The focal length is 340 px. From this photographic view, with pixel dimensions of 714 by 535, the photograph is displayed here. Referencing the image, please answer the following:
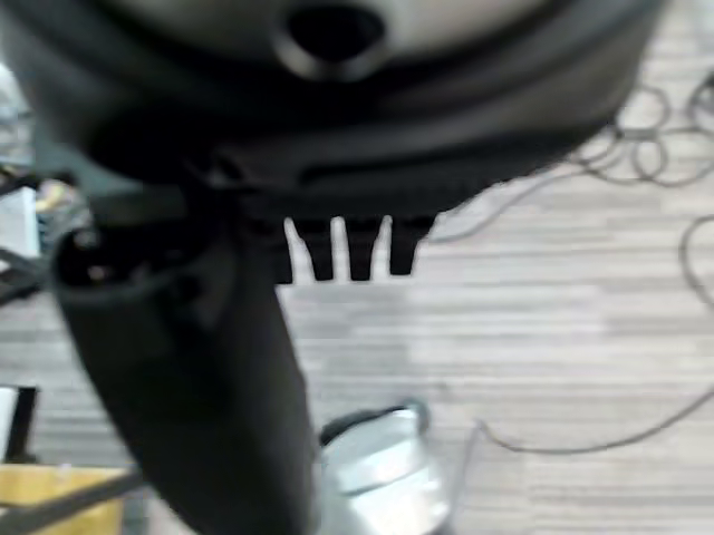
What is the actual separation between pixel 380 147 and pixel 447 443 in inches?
22.56

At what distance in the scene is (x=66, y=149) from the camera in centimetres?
5.1

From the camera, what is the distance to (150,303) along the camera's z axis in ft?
0.18

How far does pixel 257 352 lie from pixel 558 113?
67mm

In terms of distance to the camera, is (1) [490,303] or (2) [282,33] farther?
(1) [490,303]

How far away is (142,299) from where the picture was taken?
0.177 ft

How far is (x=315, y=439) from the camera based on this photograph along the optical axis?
10.5cm

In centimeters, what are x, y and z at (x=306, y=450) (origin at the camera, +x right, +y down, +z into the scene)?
(-1.5, 4.9, 9.5)

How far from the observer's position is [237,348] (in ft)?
0.21

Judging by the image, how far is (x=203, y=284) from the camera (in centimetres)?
5.9

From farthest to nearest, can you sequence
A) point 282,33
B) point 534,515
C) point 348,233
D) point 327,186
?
point 534,515
point 348,233
point 327,186
point 282,33

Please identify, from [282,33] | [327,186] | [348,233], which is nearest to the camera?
[282,33]

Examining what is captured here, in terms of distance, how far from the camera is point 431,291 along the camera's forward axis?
2.000 ft

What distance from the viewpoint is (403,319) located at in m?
0.60

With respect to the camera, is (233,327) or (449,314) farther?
(449,314)

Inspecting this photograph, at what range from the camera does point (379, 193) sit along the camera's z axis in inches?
2.51

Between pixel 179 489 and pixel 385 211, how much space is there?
77 mm

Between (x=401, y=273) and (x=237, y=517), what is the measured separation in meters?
0.10

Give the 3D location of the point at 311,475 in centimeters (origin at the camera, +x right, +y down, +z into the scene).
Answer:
(-1.4, 6.0, 10.2)

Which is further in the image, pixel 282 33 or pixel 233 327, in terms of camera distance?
pixel 233 327

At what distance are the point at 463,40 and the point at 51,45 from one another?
0.165 ft

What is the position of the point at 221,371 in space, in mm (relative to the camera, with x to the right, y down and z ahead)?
(-26, 18, 63)

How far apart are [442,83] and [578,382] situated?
0.63 metres
